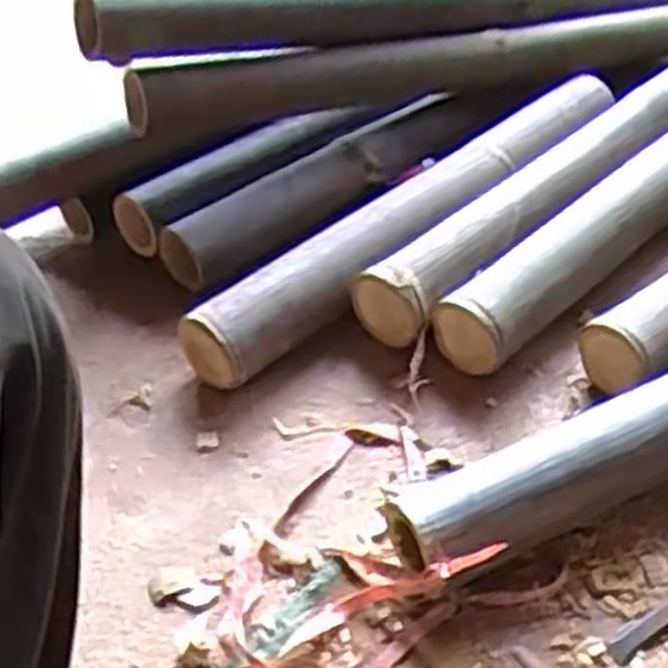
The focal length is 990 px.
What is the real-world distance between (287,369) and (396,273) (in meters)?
0.130

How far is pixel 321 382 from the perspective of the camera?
0.886 meters

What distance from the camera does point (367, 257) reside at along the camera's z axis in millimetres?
911

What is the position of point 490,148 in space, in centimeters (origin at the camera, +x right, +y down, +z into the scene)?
(17.0, -20.1, 105.8)

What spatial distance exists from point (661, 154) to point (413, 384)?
0.405 meters

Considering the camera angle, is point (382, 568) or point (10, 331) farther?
point (382, 568)

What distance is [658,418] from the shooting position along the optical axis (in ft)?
2.464

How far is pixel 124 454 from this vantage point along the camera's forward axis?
0.833 meters

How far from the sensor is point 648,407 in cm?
77.6

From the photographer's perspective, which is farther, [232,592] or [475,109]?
[475,109]

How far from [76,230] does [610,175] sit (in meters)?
0.556

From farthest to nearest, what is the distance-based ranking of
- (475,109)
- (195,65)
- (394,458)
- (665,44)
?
1. (665,44)
2. (475,109)
3. (195,65)
4. (394,458)

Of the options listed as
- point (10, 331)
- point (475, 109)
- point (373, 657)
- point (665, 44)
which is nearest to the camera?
point (10, 331)

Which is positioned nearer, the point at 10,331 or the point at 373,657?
the point at 10,331

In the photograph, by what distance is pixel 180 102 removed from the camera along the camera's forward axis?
967 millimetres

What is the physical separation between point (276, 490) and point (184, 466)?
0.263ft

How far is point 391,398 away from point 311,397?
71mm

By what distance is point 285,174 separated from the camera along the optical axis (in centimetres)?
102.3

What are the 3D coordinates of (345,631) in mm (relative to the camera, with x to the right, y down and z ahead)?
(8, 207, 694)

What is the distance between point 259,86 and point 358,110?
0.130 meters

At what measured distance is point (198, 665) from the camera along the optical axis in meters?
0.684

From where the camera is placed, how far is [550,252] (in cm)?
92.7

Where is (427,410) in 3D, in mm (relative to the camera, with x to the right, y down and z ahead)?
(81, 66, 853)
